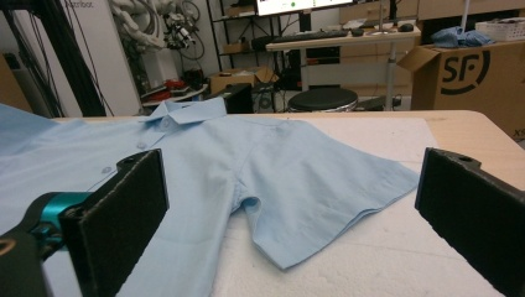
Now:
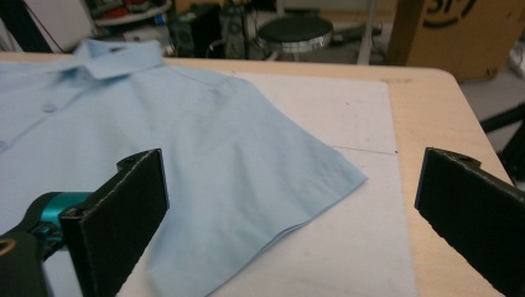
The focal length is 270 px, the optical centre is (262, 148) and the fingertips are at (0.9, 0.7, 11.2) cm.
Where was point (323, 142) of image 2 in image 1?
[380, 157]
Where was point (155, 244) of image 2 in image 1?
[255, 225]
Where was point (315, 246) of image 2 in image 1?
[392, 225]
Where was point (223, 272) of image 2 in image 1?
[317, 243]
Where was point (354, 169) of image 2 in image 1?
[413, 172]
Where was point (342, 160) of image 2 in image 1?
[400, 167]
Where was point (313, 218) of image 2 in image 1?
[386, 206]
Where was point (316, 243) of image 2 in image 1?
[392, 223]
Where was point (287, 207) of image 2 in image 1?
[361, 199]
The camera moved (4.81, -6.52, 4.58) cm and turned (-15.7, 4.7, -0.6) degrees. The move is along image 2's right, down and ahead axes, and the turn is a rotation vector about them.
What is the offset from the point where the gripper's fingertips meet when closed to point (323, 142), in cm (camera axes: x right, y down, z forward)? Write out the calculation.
Match in image 1: (380, 157)
Lens distortion: small
Without the rotation = (380, 157) rotated by (15.7, -4.7, 0.6) degrees = (358, 84)
Shift in y = 84 − 142 = -58 px
Pixels from centre = 84 − 148 = -64 px
Depth = (focal length × move down − pixels from centre × move ahead) ÷ shift = (270 × (-6.52) − (-64) × 4.58) ÷ (-58) = (-1760.4 − (-293.12)) ÷ (-58) = -1467.28 ÷ (-58) = 25.3 cm
Right of the camera = (x − centre x) × depth ÷ focal length = (323 − 262) × 25.3 ÷ 270 = 5.7 cm
Down from the camera = (y − centre y) × depth ÷ focal length = (142 − 148) × 25.3 ÷ 270 = -0.6 cm
From the fingertips = (right, down, depth) − fingertips = (5.7, -0.6, 25.3) − (0.9, 0.7, 11.2) = (4.8, -1.3, 14.1) cm
Would the fingertips close on that exact spot? no
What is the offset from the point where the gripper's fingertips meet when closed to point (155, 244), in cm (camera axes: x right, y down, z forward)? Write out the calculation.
Match in image 1: (255, 225)
Lens distortion: small
Without the rotation = (255, 225) rotated by (15.7, -4.7, 0.6) degrees = (233, 149)
Shift in y = 149 − 244 = -95 px
Pixels from centre = 149 − 148 = 1 px
Depth = (focal length × move down − pixels from centre × move ahead) ÷ shift = (270 × (-6.52) − 1 × 4.58) ÷ (-95) = (-1760.4 − 4.58) ÷ (-95) = -1764.98 ÷ (-95) = 18.6 cm
Right of the camera = (x − centre x) × depth ÷ focal length = (155 − 262) × 18.6 ÷ 270 = -7.4 cm
Down from the camera = (y − centre y) × depth ÷ focal length = (244 − 148) × 18.6 ÷ 270 = 6.6 cm
From the fingertips = (right, down, depth) − fingertips = (-7.4, 6.6, 18.6) − (0.9, 0.7, 11.2) = (-8.3, 5.9, 7.4) cm
Would the fingertips close on that exact spot? no
